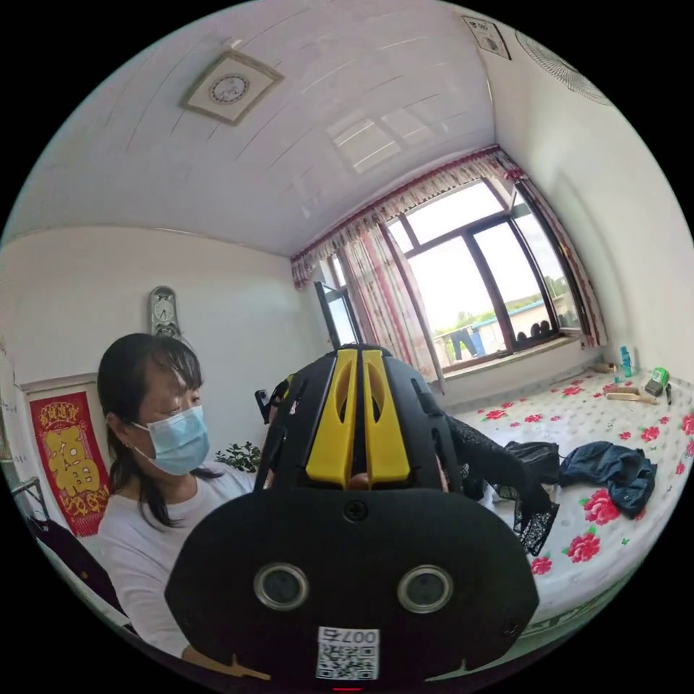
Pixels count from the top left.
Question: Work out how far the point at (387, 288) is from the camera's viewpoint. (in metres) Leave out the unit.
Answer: 2.445

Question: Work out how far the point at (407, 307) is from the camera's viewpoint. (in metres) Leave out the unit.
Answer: 2.351

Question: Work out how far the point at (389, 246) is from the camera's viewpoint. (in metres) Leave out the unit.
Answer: 2.363

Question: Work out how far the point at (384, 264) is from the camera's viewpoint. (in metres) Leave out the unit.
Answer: 2.424

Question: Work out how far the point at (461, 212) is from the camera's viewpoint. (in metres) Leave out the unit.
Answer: 2.004

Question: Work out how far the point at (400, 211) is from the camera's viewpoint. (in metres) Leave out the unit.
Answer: 2.158

